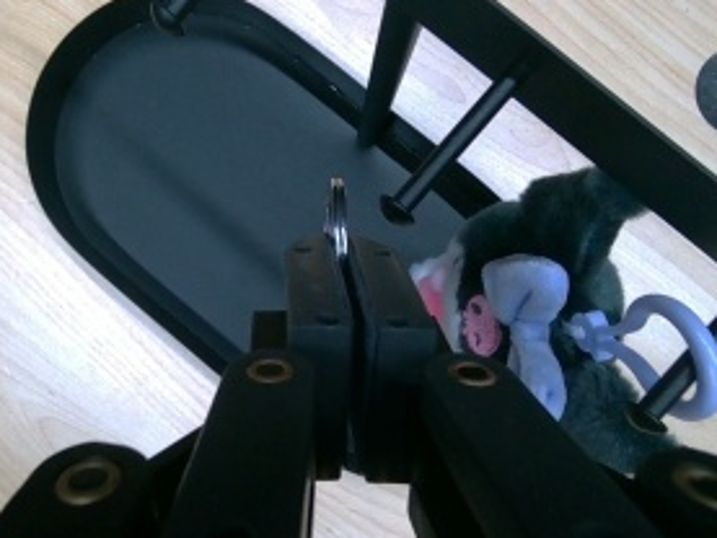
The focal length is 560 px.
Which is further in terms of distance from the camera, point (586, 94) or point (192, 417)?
point (192, 417)

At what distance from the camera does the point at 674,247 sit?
0.319m

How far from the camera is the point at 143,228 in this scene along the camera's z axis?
29.8cm

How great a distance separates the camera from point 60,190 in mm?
296

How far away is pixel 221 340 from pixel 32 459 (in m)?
0.126

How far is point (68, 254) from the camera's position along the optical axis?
29.7cm

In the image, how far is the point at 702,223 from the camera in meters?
0.129

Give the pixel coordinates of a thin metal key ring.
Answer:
(335, 213)

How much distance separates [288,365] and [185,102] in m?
0.265

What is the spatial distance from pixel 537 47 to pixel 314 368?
3.17 inches

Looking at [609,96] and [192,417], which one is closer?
[609,96]

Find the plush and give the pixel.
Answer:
[531, 275]

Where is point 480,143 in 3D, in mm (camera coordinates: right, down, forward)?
(64, -68, 313)

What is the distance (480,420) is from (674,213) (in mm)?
93

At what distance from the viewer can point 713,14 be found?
12.74 inches

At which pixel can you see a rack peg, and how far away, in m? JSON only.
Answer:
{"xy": [454, 135], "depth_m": 0.127}

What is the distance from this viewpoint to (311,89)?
0.304m

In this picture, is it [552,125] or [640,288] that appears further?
[640,288]

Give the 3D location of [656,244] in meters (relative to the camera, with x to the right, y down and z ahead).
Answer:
(0.156, -0.013, 0.318)

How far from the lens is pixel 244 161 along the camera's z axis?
0.302 metres
